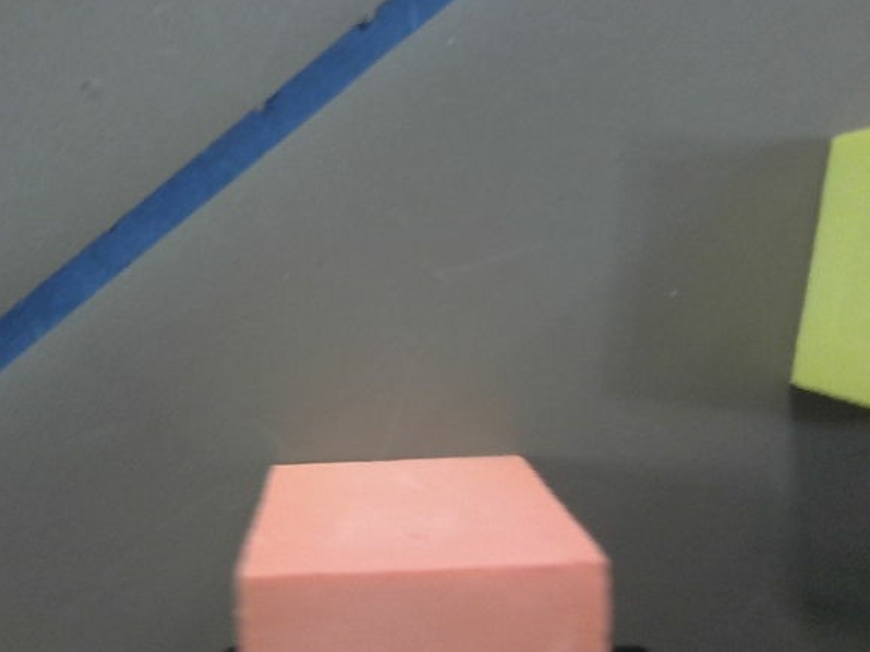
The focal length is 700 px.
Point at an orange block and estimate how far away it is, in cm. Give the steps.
Position in the image: (444, 554)
Edge pixels: (241, 554), (602, 554)
Span in pixels = 602 − 241 = 361 px
Physical span ≈ 6.1 cm
Distance = focal length × physical span ÷ span in pixels = 700 × 6.1 ÷ 361 = 11.8 cm
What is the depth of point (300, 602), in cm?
11.2
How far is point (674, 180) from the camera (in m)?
0.17
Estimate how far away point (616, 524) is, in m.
0.18
